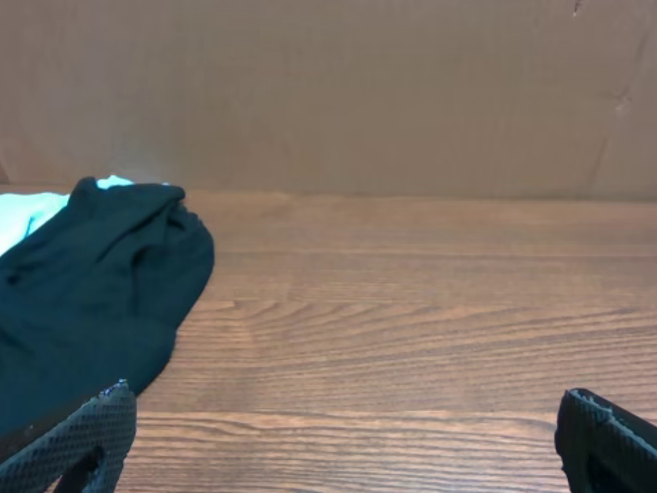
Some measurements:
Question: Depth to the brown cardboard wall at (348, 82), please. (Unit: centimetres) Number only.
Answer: 53.8

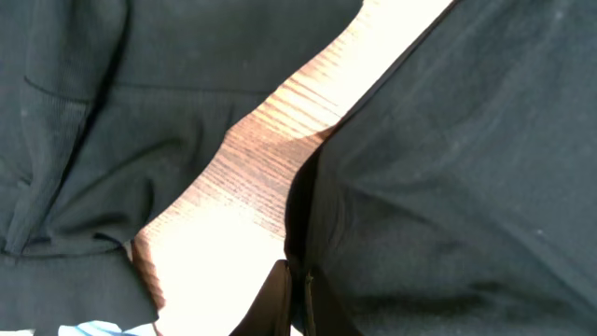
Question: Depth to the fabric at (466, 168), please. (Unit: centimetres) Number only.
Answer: 19.7

